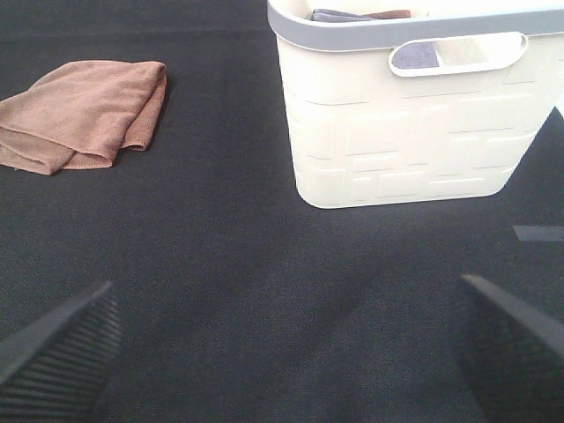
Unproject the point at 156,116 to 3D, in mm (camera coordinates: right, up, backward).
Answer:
(-142, 90, -499)

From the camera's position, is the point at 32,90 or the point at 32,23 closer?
the point at 32,90

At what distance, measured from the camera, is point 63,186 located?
17.44 inches

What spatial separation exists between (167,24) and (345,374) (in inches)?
20.78

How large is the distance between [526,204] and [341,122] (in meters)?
0.218

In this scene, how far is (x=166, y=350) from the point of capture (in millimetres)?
339

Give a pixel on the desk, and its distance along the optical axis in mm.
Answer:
(221, 265), 385 mm

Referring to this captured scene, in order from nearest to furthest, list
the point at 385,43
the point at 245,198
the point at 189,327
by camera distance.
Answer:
the point at 385,43, the point at 189,327, the point at 245,198

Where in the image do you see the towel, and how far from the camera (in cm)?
[84,123], 46.5 cm

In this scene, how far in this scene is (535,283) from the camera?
0.371m

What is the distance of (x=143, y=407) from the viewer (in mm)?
313

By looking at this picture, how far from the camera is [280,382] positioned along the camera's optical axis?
0.323 m

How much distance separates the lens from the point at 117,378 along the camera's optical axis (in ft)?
1.067

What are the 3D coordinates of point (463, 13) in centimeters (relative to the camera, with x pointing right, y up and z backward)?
(11.5, 11.6, -28.2)

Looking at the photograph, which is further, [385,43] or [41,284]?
[41,284]

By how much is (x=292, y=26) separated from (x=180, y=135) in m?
0.246

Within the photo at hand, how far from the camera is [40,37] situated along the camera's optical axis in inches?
24.13

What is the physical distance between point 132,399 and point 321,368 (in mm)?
137

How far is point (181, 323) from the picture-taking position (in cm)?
35.2
